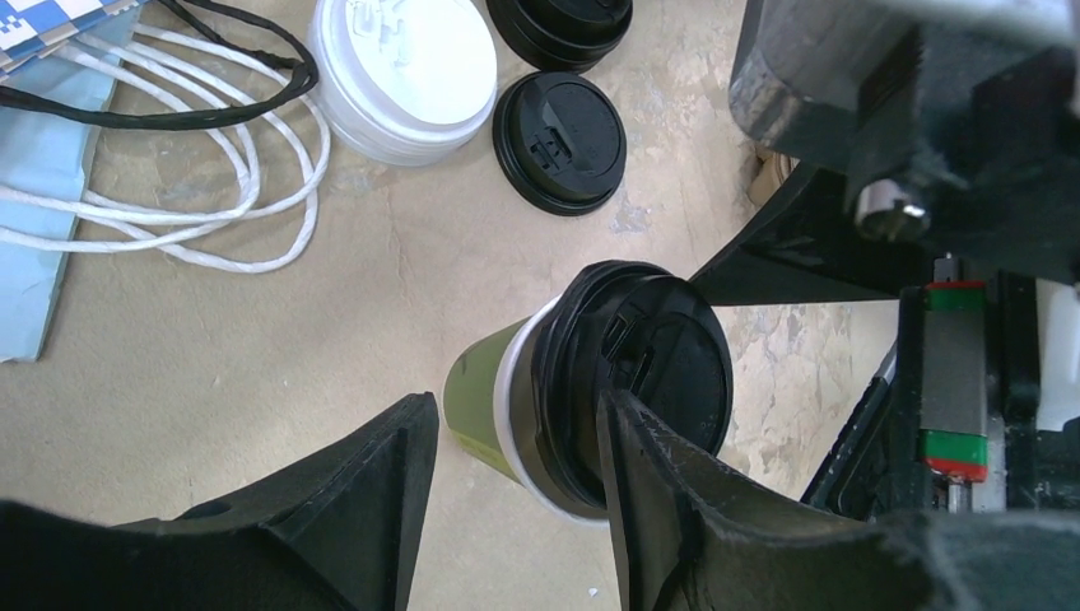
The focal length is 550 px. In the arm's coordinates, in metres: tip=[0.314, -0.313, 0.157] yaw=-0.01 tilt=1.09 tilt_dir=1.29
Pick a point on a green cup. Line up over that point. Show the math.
Green cup: pixel (476, 401)
Going straight down, the gripper lands at: (397, 410)
Gap right in the picture: about 0.014 m
Gap up in the picture: about 0.003 m
Picture right, in the arm's axes = (cos(yaw), sin(yaw)) = (cos(-0.01), sin(-0.01)) = (1.000, -0.010)
Picture up, in the arm's axes = (-sin(yaw), cos(yaw)) = (0.010, 1.000)
Move = gap right * picture right + gap up * picture up = 0.014 * (1.000, -0.010) + 0.003 * (0.010, 1.000) = (0.014, 0.003) m
New position = tip + move = (0.314, -0.313) + (0.014, 0.003) = (0.328, -0.310) m
Distance to move = sqrt(0.014^2 + 0.003^2) = 0.014 m
Already lined up (within 0.02 m)? 0.014 < 0.02, so yes
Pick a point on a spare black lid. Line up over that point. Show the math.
Spare black lid: pixel (558, 141)
Going straight down, the gripper lands at: (397, 410)
Gap right in the picture: about 0.081 m
Gap up in the picture: about 0.159 m
Picture right, in the arm's axes = (cos(yaw), sin(yaw)) = (cos(-0.01), sin(-0.01)) = (1.000, -0.010)
Picture up, in the arm's axes = (-sin(yaw), cos(yaw)) = (0.010, 1.000)
Move = gap right * picture right + gap up * picture up = 0.081 * (1.000, -0.010) + 0.159 * (0.010, 1.000) = (0.083, 0.158) m
New position = tip + move = (0.314, -0.313) + (0.083, 0.158) = (0.397, -0.155) m
Distance to move = sqrt(0.083^2 + 0.158^2) = 0.178 m
Already lined up (within 0.02 m)? 0.178 >= 0.02, so no
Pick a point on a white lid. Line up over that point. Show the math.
White lid: pixel (406, 71)
Going straight down, the gripper lands at: (397, 410)
Gap right in the picture: about -0.018 m
Gap up in the picture: about 0.153 m
Picture right, in the arm's axes = (cos(yaw), sin(yaw)) = (cos(-0.01), sin(-0.01)) = (1.000, -0.010)
Picture up, in the arm's axes = (-sin(yaw), cos(yaw)) = (0.010, 1.000)
Move = gap right * picture right + gap up * picture up = -0.018 * (1.000, -0.010) + 0.153 * (0.010, 1.000) = (-0.016, 0.153) m
New position = tip + move = (0.314, -0.313) + (-0.016, 0.153) = (0.298, -0.160) m
Distance to move = sqrt((-0.016)^2 + 0.153^2) = 0.154 m
Already lined up (within 0.02 m)? 0.154 >= 0.02, so no
